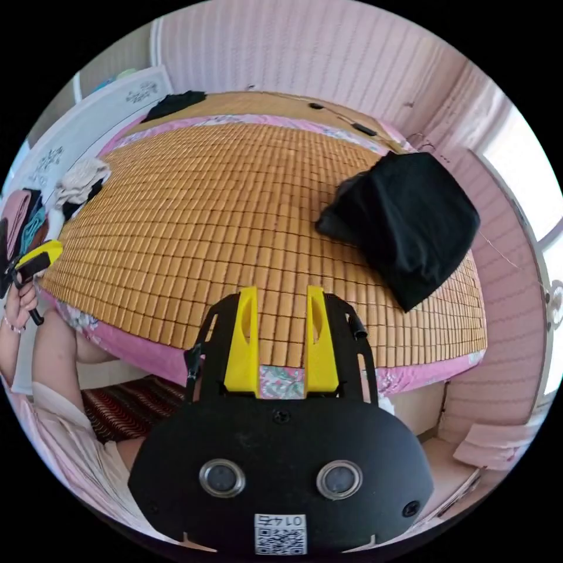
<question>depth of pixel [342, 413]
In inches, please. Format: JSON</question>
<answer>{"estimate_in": 1.7}</answer>
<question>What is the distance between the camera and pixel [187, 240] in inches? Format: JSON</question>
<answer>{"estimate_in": 11.6}</answer>
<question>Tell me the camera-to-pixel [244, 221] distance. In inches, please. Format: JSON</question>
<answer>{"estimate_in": 12.5}</answer>
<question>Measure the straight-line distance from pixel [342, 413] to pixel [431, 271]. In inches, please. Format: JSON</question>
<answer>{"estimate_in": 14.0}</answer>
